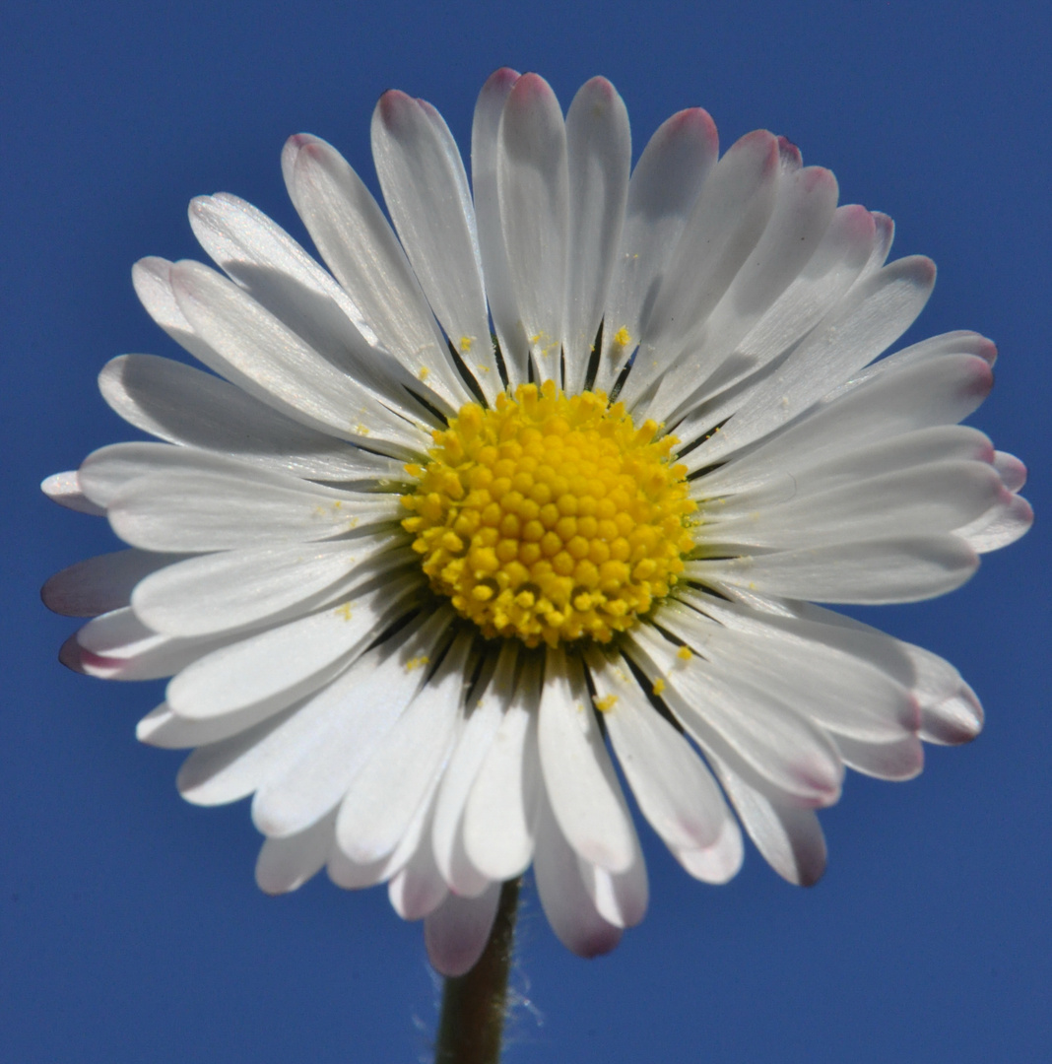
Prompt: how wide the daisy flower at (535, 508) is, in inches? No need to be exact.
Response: around 1 inch

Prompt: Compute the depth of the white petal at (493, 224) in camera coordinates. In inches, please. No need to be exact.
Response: around 2 inches

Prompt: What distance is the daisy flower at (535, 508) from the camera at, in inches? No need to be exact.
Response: around 2 inches

